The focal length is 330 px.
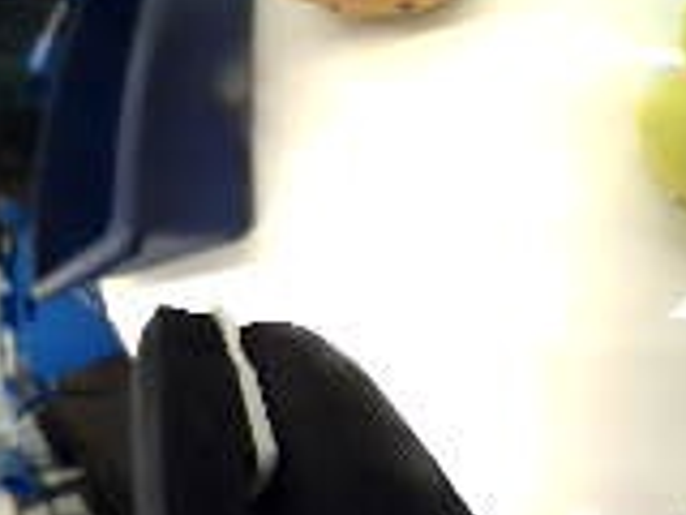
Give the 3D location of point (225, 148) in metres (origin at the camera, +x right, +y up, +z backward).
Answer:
(-0.070, 0.069, -0.192)

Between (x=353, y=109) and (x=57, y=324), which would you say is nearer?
(x=353, y=109)

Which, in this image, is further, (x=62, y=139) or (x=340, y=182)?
(x=62, y=139)

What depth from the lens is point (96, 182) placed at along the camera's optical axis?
284 mm

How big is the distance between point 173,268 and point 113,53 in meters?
0.29

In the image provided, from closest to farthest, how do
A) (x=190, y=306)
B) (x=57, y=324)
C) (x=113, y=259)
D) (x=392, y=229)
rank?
(x=113, y=259) → (x=392, y=229) → (x=190, y=306) → (x=57, y=324)

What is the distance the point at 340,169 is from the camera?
0.618ft

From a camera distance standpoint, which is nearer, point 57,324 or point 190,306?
point 190,306

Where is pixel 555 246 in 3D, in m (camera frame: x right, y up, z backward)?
(0.092, 0.007, -0.135)

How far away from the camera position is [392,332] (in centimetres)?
16.9

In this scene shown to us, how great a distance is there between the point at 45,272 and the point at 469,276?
33.7 centimetres

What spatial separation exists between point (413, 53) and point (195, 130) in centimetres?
12.7

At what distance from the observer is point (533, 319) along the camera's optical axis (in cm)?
13.7

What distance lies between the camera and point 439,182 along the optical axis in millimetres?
161

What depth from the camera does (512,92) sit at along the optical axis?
0.14m

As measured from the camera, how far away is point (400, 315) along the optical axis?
16.8 centimetres

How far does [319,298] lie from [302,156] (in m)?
0.09

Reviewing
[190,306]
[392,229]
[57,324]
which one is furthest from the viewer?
[57,324]

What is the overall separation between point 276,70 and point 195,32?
6.1 cm

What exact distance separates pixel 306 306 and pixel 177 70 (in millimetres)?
159

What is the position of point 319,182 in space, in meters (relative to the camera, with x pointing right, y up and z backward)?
(-0.013, 0.044, -0.195)

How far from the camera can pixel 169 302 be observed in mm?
264

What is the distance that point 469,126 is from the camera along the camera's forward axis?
0.15m
